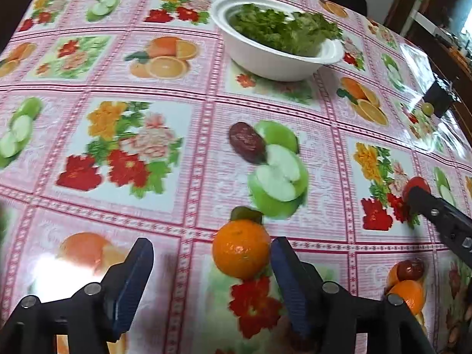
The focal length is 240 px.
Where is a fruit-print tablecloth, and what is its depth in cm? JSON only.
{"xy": [146, 198], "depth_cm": 15.6}
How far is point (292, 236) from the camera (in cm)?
15.2
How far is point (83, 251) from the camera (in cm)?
13.3
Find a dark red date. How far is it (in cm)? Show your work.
Position in the image: (247, 141)
Endpoints: (231, 125), (264, 162)
Size in the image = sqrt((264 - 231)^2 + (162 - 125)^2) = 50 px
Actual size: about 3.8 cm
Distance from the camera = focal length * actual size / size in the image = 240 * 3.8 / 50 = 18.2 cm
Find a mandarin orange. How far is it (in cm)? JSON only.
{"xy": [242, 249], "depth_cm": 12.0}
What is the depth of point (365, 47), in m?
0.293
